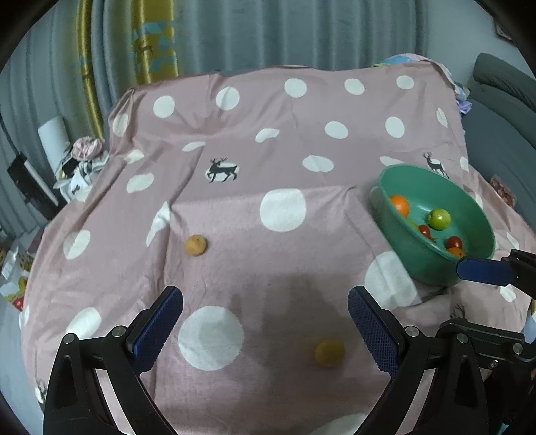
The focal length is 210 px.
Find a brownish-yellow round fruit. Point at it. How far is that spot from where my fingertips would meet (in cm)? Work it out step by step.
Where the fingertips would meet: at (265, 282), depth ≈ 13.1 cm
Brownish-yellow round fruit: at (196, 243), depth ≈ 24.3 cm
Forward = object depth − fingertip depth = 24.3 − 13.1 = 11.2 cm
Right of the fingertips ≈ -8.6 cm
Down from the fingertips ≈ -1.6 cm
Distance = √(forward² + right² + down²) = √(11.2² + (-8.6)² + (-1.6)²) = 14.2 cm
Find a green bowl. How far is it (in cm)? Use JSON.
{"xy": [427, 262], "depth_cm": 17.0}
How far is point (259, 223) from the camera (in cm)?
29.1
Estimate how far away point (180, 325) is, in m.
0.186
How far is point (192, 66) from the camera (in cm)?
68.4
